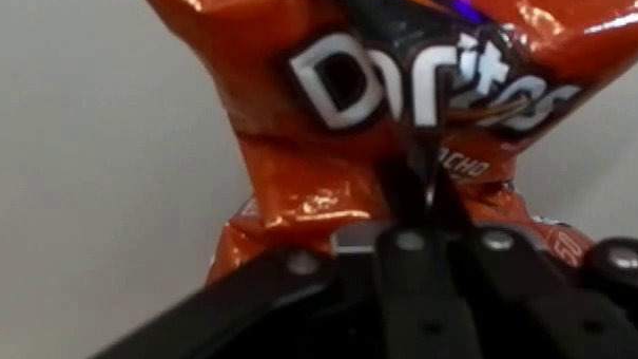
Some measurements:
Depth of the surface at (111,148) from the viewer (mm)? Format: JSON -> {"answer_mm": 270}
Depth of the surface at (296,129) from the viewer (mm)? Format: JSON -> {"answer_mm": 153}
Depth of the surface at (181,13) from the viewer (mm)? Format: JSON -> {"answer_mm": 135}
